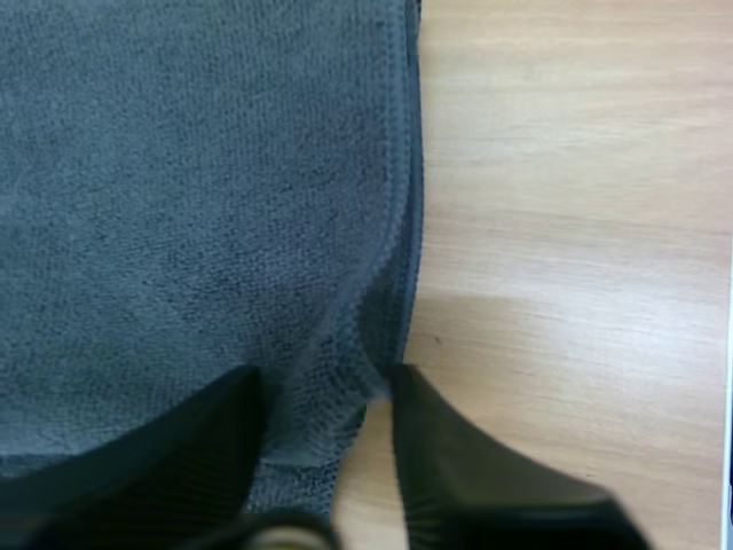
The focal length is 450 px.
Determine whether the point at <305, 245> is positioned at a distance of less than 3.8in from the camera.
No
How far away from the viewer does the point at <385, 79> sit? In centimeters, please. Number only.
12.4
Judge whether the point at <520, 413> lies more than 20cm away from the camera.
No
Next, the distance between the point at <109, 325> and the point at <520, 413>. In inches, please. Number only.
4.8
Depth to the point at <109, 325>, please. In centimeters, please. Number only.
13.1
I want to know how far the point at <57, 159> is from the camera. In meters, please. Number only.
0.139
